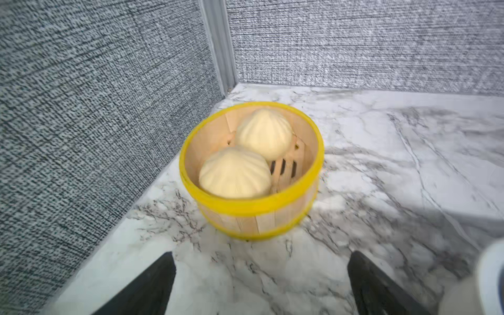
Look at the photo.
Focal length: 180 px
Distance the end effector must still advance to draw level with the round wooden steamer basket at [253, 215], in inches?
around 1.9in

